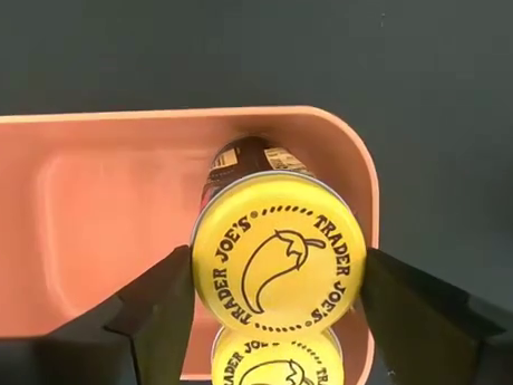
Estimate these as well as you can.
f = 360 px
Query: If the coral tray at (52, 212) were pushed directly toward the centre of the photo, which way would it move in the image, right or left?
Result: right
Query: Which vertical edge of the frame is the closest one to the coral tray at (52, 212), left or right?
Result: left
